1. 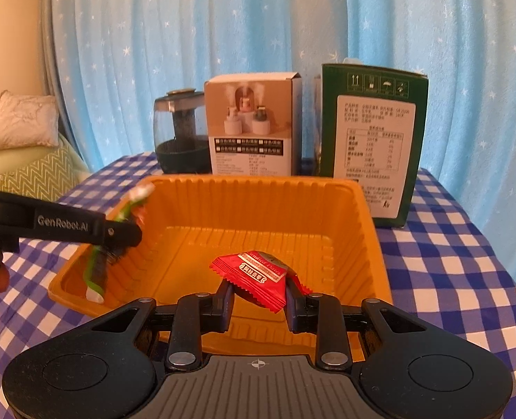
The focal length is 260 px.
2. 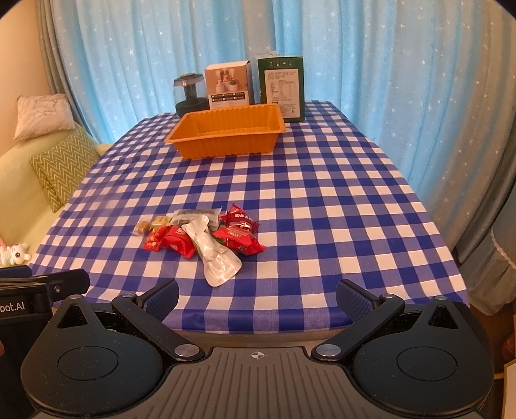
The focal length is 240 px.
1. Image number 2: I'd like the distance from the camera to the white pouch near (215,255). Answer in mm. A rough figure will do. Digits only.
320
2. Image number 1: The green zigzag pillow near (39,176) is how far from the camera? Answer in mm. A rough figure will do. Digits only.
849
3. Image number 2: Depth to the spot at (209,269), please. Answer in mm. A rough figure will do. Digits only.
307
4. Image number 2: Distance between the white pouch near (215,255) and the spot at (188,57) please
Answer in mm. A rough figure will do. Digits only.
998
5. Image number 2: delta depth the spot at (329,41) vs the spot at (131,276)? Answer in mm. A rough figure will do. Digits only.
362
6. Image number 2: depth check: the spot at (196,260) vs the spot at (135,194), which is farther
spot at (135,194)
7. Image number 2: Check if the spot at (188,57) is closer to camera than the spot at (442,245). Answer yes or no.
no
